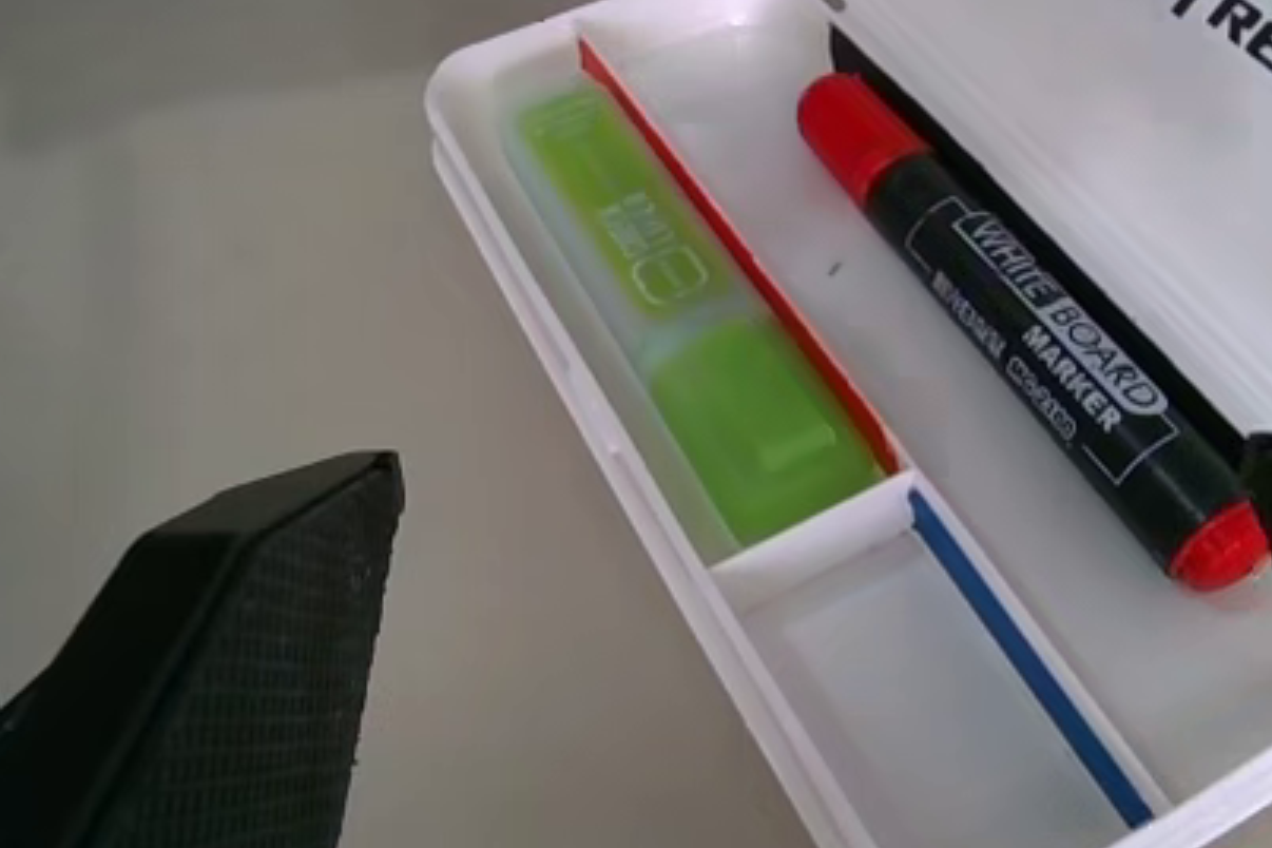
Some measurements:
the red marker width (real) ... 1.8 cm
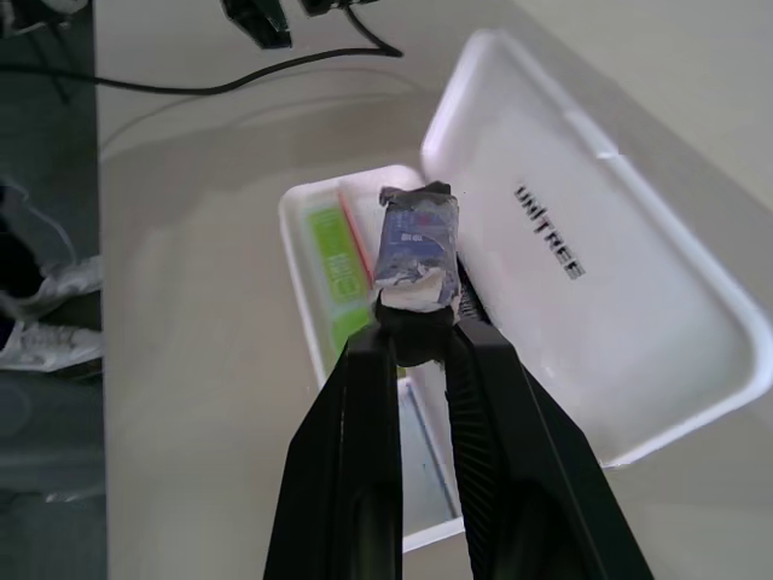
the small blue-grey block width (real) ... 1.6 cm
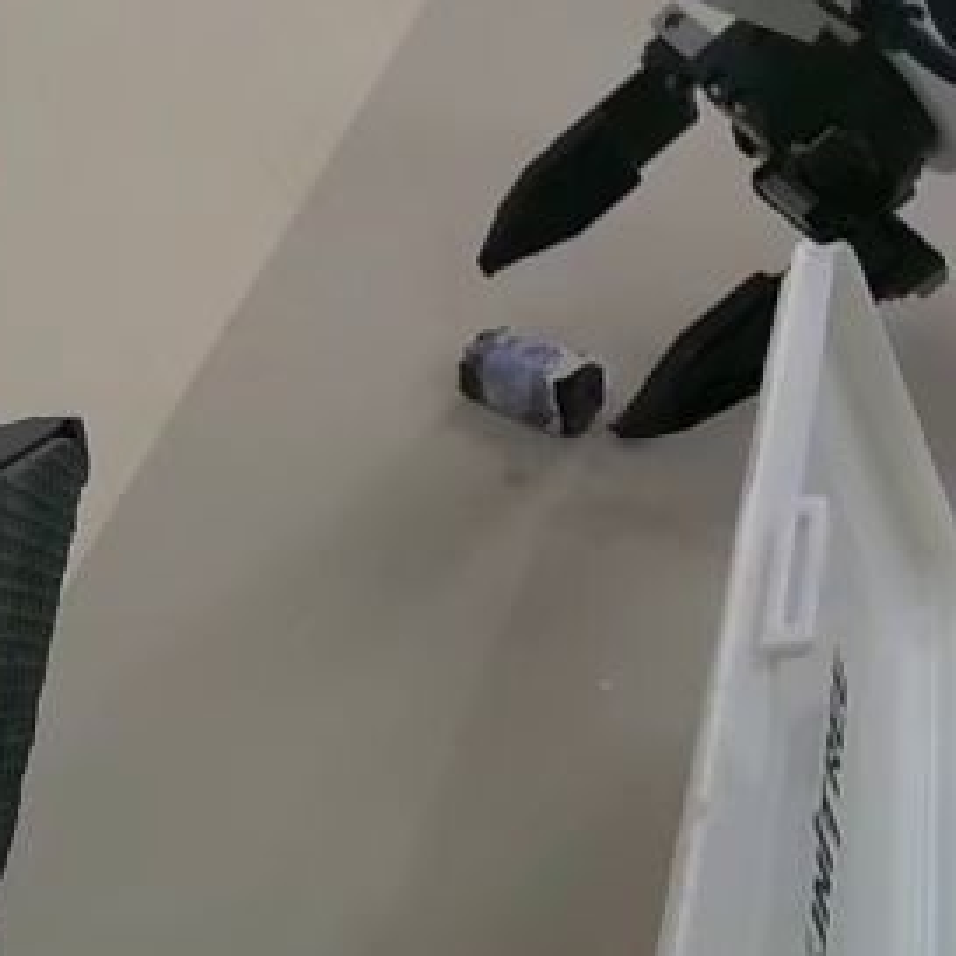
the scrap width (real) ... 2.3 cm
